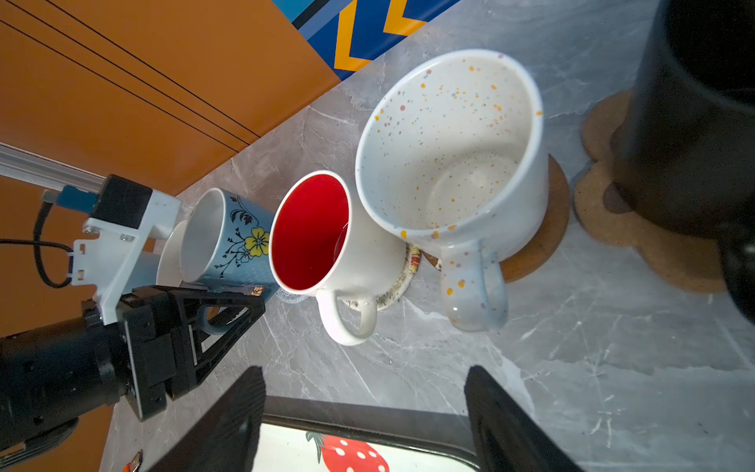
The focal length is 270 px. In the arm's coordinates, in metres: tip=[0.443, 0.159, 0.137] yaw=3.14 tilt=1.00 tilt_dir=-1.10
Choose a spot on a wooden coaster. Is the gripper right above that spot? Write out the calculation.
Wooden coaster: at (536, 253)
Going straight down, the gripper lands at: (466, 358)
Error right in the image ≈ 0.056 m
Error up in the image ≈ 0.060 m
Image right, in the arm's axes = (cos(yaw), sin(yaw)) = (cos(3.14), sin(3.14)) = (-1.000, 0.002)
Image up, in the arm's axes = (-sin(yaw), cos(yaw)) = (-0.002, -1.000)
Move = error right × image right + error up × image up = 0.056 × (-1.000, 0.002) + 0.060 × (-0.002, -1.000) = (-0.056, -0.060) m
Goal = tip + move = (0.443, 0.159) + (-0.056, -0.060) = (0.387, 0.099) m
Distance to move = √((-0.056)² + (-0.060)²) = 0.082 m
Lined up (within 0.02 m)? 0.082 ≥ 0.02, so no
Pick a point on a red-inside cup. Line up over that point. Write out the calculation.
Red-inside cup: at (310, 223)
Going straight down, the gripper lands at: (466, 358)
Error right in the image ≈ -0.103 m
Error up in the image ≈ 0.103 m
Image right, in the arm's axes = (cos(yaw), sin(yaw)) = (cos(3.14), sin(3.14)) = (-1.000, 0.002)
Image up, in the arm's axes = (-sin(yaw), cos(yaw)) = (-0.002, -1.000)
Move = error right × image right + error up × image up = -0.103 × (-1.000, 0.002) + 0.103 × (-0.002, -1.000) = (0.103, -0.103) m
Goal = tip + move = (0.443, 0.159) + (0.103, -0.103) = (0.546, 0.056) m
Distance to move = √(0.103² + (-0.103)²) = 0.146 m
Already lined up (within 0.02 m)? 0.146 ≥ 0.02, so no
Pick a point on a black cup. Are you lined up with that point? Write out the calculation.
Black cup: at (674, 176)
Going straight down, the gripper lands at: (466, 358)
Error right in the image ≈ 0.111 m
Error up in the image ≈ 0.069 m
Image right, in the arm's axes = (cos(yaw), sin(yaw)) = (cos(3.14), sin(3.14)) = (-1.000, 0.002)
Image up, in the arm's axes = (-sin(yaw), cos(yaw)) = (-0.002, -1.000)
Move = error right × image right + error up × image up = 0.111 × (-1.000, 0.002) + 0.069 × (-0.002, -1.000) = (-0.111, -0.069) m
Goal = tip + move = (0.443, 0.159) + (-0.111, -0.069) = (0.332, 0.090) m
Distance to move = √((-0.111)² + (-0.069)²) = 0.131 m
Lined up (within 0.02 m)? 0.131 ≥ 0.02, so no
